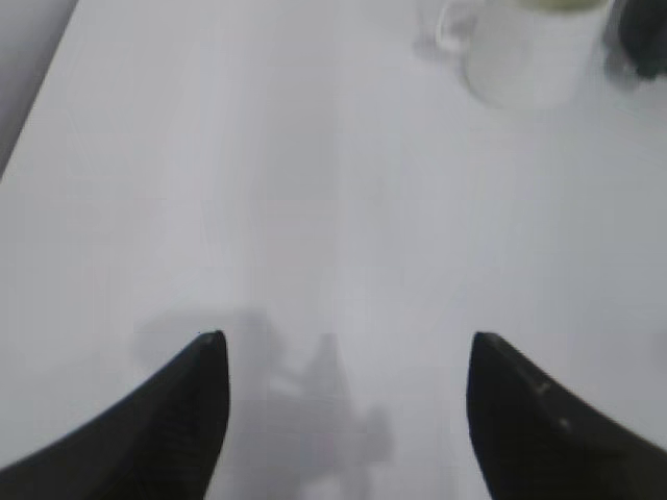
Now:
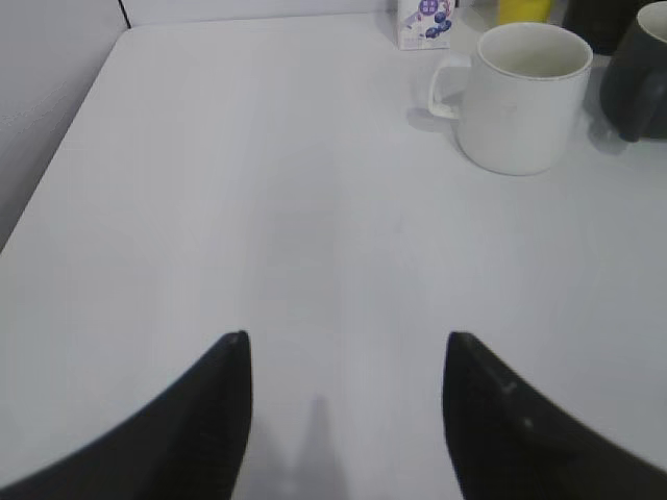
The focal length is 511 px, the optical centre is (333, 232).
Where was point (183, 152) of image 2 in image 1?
[178, 84]
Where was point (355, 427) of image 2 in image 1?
[353, 373]
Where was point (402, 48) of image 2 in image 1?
out of view
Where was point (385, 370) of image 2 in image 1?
[382, 318]
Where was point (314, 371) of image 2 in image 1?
[314, 318]
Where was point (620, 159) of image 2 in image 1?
[634, 98]
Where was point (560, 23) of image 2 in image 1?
out of view
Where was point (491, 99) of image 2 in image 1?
[504, 34]
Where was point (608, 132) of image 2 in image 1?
[624, 66]
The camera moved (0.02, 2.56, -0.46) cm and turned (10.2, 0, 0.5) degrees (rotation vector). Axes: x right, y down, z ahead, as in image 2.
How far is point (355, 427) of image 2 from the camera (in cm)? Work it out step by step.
Same point in image 1: (353, 373)
Lens distortion: small
Without the rotation = (353, 373) rotated by (-10.2, 0, -0.5) degrees = (356, 477)
Disparity in y = 477 - 427 = 50 px
Pixels from centre = 477 - 232 = 245 px
Depth = (focal length * move down - pixels from centre * move ahead) / disparity = (511 * 2.56 - 245 * (-0.46)) / 50 = (1308.16 - (-112.7)) / 50 = 1420.86 / 50 = 28.4 cm
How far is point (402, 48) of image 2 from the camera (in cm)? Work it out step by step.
Same point in image 1: out of view, so can't triangulate
Depth by eye ~ 54.9 cm
